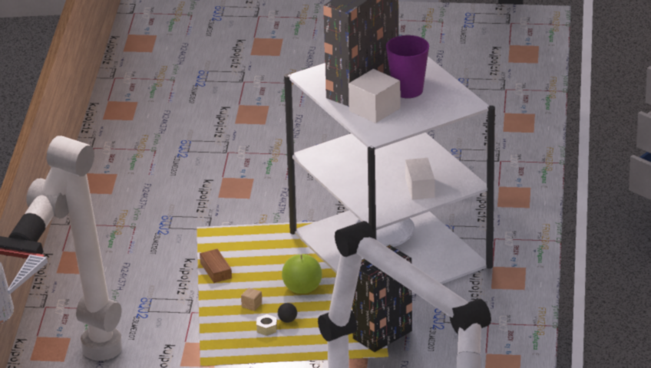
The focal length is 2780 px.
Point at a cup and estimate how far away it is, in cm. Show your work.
Position in the image: (408, 63)
Endpoints: (407, 35), (407, 97)
Apparent size = 97 - 35 = 62 px
True size ≈ 12.4 cm
Depth = focal length · true size / apparent size = 2780 · 12.4 / 62 = 556.0 cm
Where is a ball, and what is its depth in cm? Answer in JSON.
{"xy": [287, 312], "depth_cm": 549.6}
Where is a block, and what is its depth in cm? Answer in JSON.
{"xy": [216, 265], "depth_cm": 564.9}
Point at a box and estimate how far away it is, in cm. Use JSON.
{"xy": [356, 41], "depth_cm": 541.0}
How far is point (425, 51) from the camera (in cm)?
543.9
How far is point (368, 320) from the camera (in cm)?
540.3
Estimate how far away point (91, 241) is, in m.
5.273
